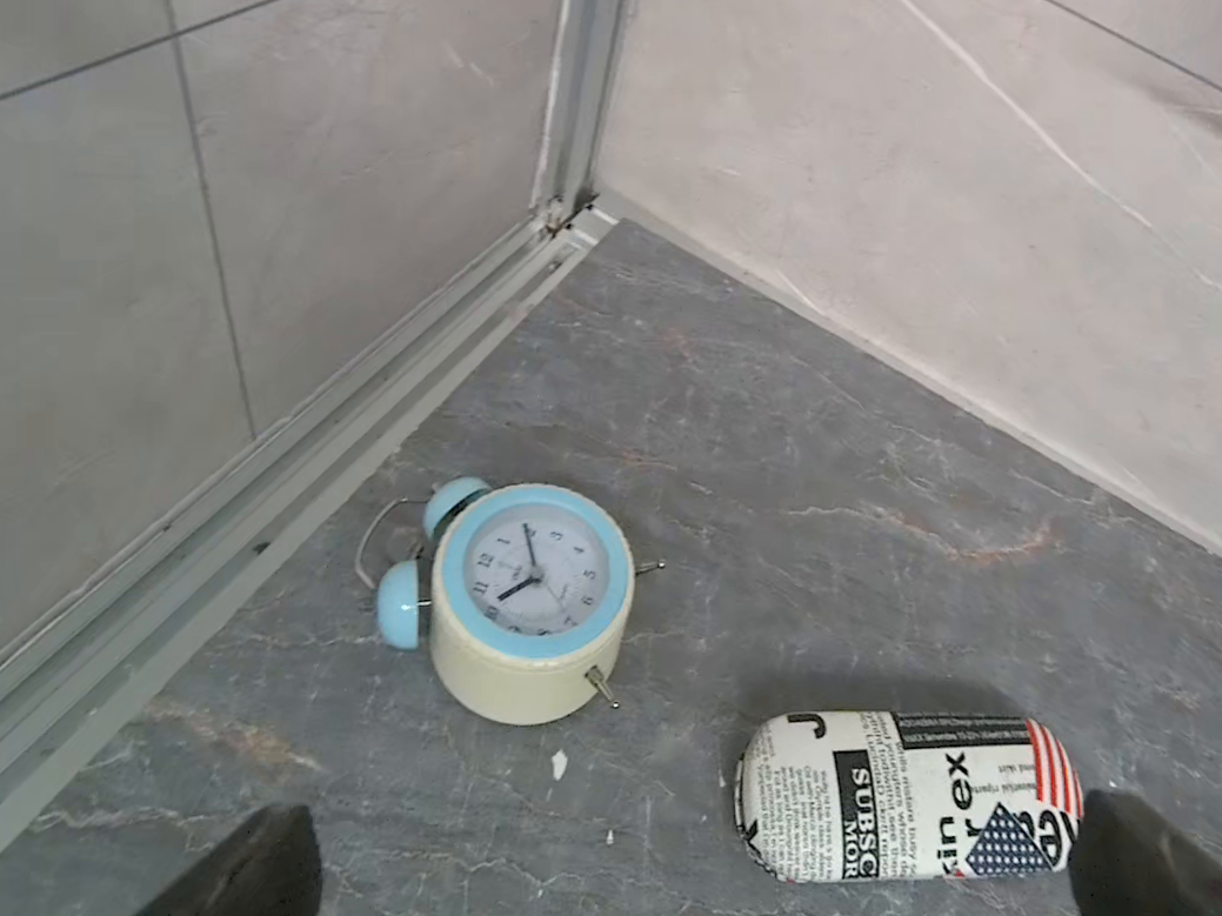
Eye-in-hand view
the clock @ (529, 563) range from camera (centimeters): 33.5
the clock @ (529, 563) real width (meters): 0.098
